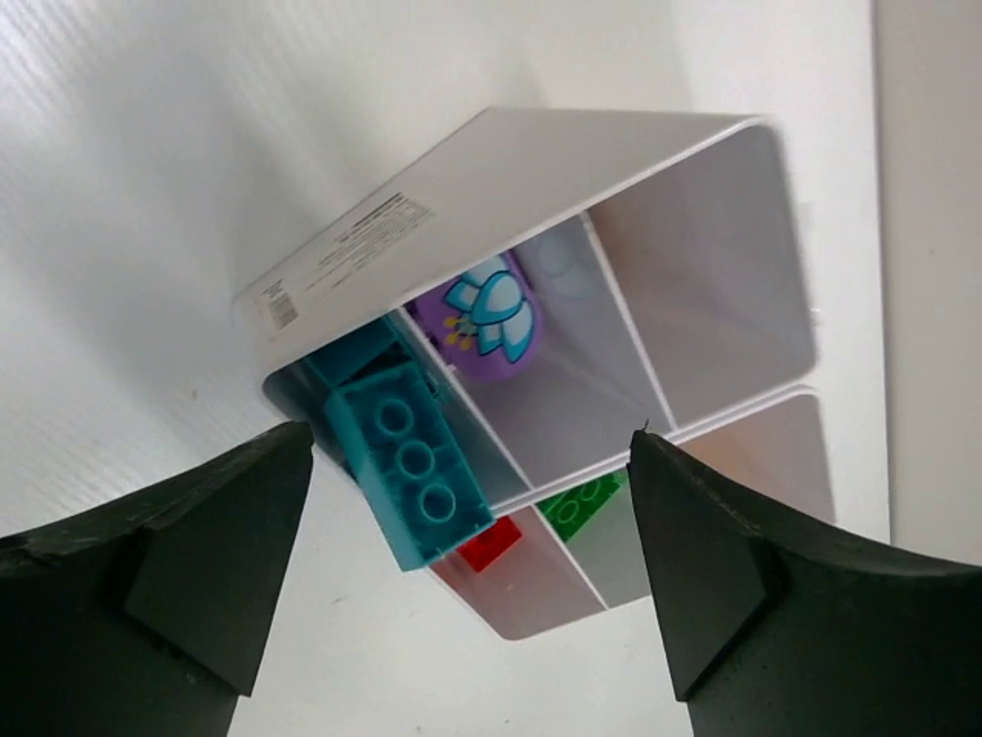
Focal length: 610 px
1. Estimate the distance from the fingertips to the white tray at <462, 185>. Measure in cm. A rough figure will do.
9 cm
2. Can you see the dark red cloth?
no
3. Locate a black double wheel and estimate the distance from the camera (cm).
not in frame
